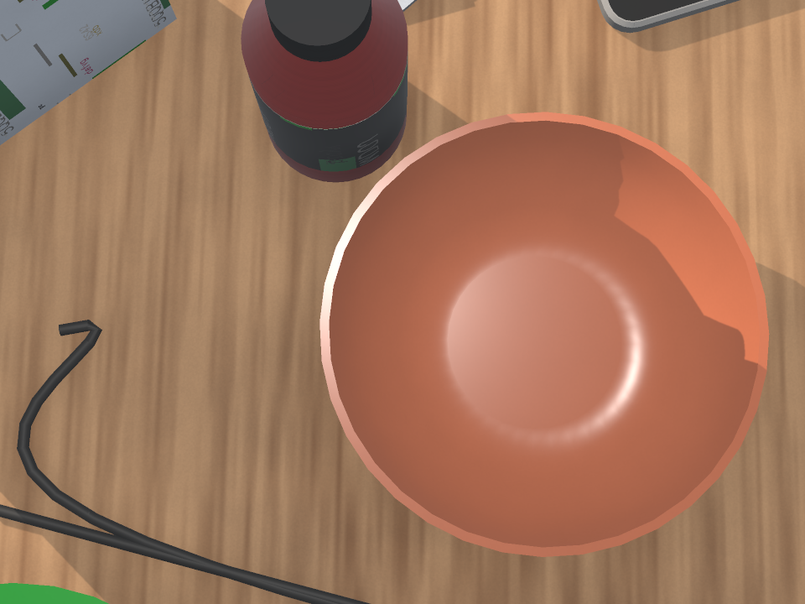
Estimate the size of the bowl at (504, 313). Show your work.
Real size ≈ 14.6 cm
Edges: (343, 233), (745, 434)
Apparent size = √((745 − 343)² + (434 − 233)²) = 449 px
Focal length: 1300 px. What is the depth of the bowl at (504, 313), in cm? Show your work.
Depth = focal length × real size / apparent size = 1300 × 14.6 / 449 = 42.3 cm
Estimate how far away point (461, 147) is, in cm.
43.9
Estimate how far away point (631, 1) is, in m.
0.473
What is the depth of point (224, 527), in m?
0.449
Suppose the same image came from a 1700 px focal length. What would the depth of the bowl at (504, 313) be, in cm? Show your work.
Depth = focal length × real size / apparent size = 1700 × 14.6 / 449 = 55.3 cm
